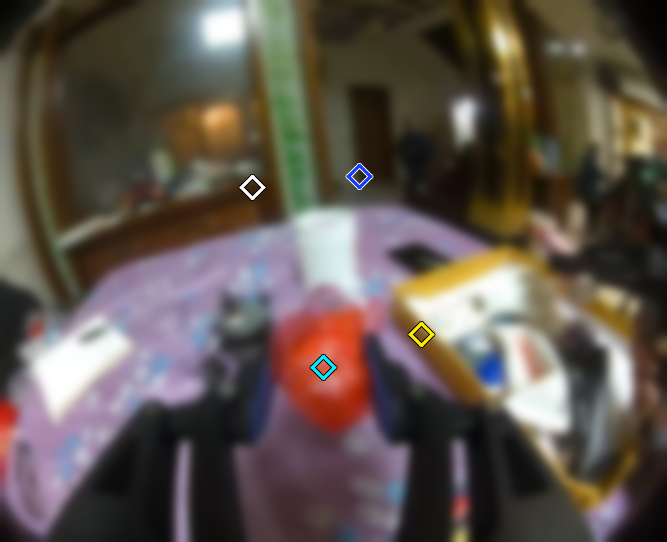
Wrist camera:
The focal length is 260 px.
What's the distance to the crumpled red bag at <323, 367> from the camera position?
10.1 cm
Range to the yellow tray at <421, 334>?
24.1 cm
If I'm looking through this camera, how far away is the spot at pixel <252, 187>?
112.1 cm
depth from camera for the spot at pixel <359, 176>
480.2 cm
